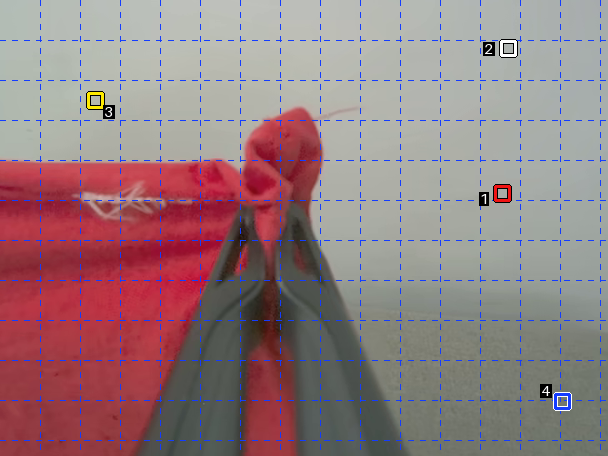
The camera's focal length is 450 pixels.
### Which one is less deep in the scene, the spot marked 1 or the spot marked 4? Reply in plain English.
Between the spot marked 1 and the spot marked 4, the one more in the foreground is the spot marked 4.

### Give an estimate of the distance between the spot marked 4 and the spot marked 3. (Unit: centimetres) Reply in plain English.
The Euclidean distance from the spot marked 4 to the spot marked 3 measures 63.7 cm.

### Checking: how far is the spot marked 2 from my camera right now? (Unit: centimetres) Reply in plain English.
The spot marked 2 sits 46.4 cm from the camera.

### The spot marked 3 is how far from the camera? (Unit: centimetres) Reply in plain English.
The depth of the spot marked 3 is 59.0 cm.

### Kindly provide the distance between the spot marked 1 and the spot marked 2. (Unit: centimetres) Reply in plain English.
As the crow flies, the spot marked 1 to the spot marked 2 is 17.8 cm.

